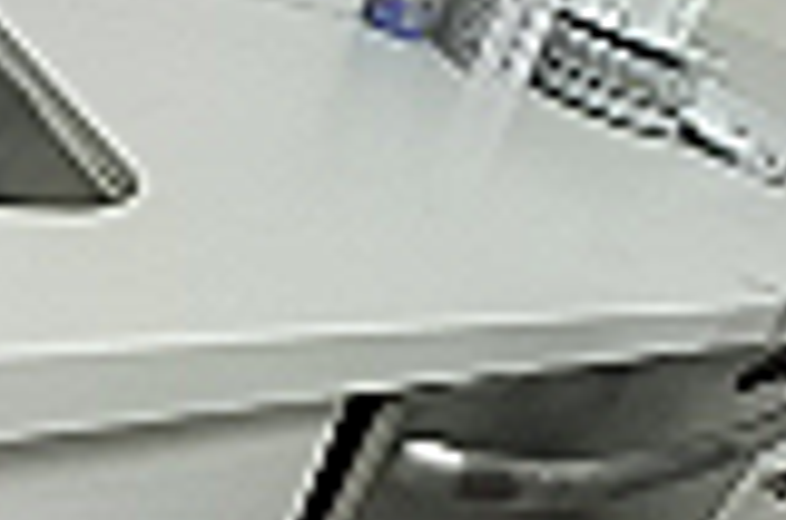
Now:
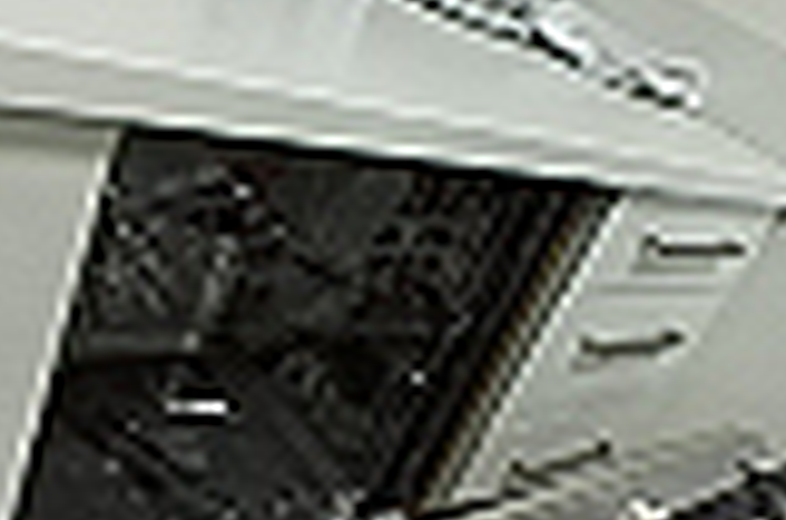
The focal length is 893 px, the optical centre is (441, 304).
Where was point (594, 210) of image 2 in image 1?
out of view
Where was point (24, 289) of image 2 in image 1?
out of view
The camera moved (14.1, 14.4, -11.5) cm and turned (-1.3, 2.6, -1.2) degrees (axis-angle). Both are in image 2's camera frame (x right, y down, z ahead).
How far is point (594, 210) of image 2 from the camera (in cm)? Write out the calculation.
In image 1: out of view, so can't triangulate
Estimated depth: about 105.0 cm
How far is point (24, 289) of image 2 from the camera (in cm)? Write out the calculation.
In image 1: out of view, so can't triangulate
Estimated depth: about 60.5 cm
